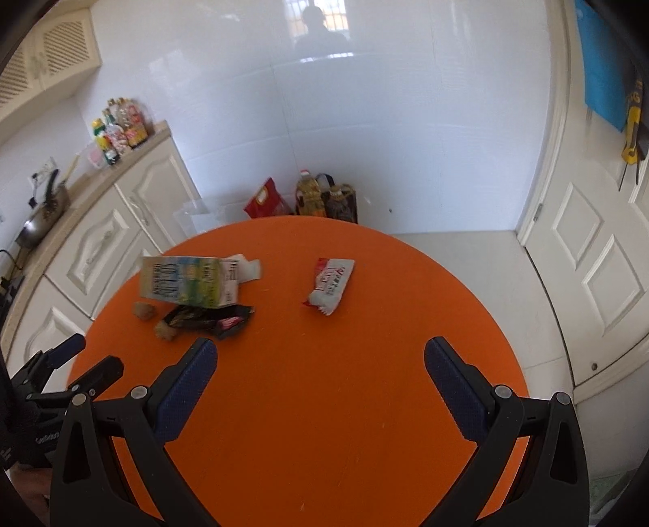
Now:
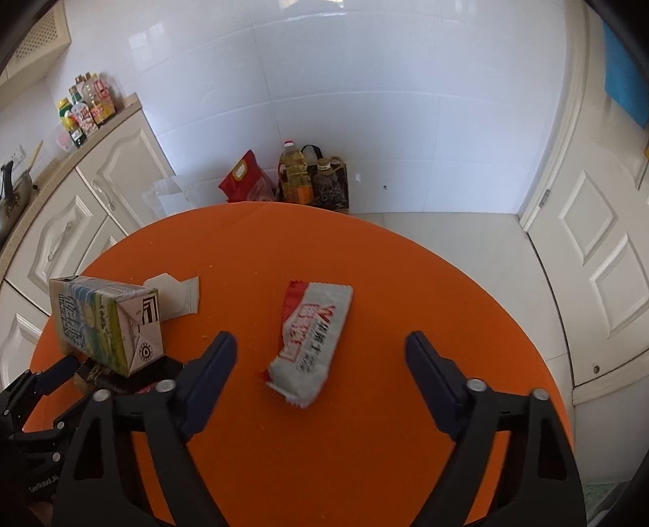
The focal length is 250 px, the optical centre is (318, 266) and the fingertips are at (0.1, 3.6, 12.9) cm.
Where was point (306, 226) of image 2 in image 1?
[327, 229]
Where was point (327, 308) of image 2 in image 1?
[340, 268]
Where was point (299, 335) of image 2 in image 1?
[326, 279]
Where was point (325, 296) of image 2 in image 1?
[339, 264]
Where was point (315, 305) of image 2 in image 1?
[334, 267]
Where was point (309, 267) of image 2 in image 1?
[331, 254]
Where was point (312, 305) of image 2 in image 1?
[332, 267]
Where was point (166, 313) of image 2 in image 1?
[240, 278]
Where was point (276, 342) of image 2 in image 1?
[312, 288]
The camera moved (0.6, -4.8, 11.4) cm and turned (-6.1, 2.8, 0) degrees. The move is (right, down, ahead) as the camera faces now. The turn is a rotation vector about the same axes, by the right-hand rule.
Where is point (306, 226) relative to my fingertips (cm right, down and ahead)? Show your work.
In image 1: (327, 229)
Lens distortion: small
With the camera's turn undone = (327, 229) rotated by (6.1, -2.8, 0) degrees = (315, 201)
Disparity in y = 201 - 226 = -25 px
Pixels from centre = 201 - 266 = -65 px
Depth = (focal length × move down - pixels from centre × move ahead) / disparity = (250 × (-4.8) - (-65) × 11.4) / (-25) = (-1200 - (-741)) / (-25) = -459 / (-25) = 18.4 cm
Right of the camera = (x - centre x) × depth / focal length = (306 - 318) × 18.4 / 250 = -0.9 cm
Down from the camera = (y - centre y) × depth / focal length = (226 - 266) × 18.4 / 250 = -2.9 cm
Offset = (right, down, depth) - fingertips = (-0.9, -2.9, 18.4) - (0.1, 3.6, 12.9) = (-1.0, -6.5, 5.5) cm
Between the fingers? no
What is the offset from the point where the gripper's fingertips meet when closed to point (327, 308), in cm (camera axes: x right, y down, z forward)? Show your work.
In image 1: (340, 268)
Lens distortion: small
With the camera's turn undone = (340, 268) rotated by (6.1, -2.8, 0) degrees = (328, 241)
Disparity in y = 241 - 308 = -67 px
Pixels from centre = 241 - 266 = -25 px
Depth = (focal length × move down - pixels from centre × move ahead) / disparity = (250 × (-4.8) - (-25) × 11.4) / (-67) = (-1200 - (-285)) / (-67) = -915 / (-67) = 13.7 cm
Right of the camera = (x - centre x) × depth / focal length = (327 - 318) × 13.7 / 250 = 0.5 cm
Down from the camera = (y - centre y) × depth / focal length = (308 - 266) × 13.7 / 250 = 2.3 cm
Offset = (right, down, depth) - fingertips = (0.5, 2.3, 13.7) - (0.1, 3.6, 12.9) = (0.4, -1.3, 0.8) cm
Between the fingers? maybe
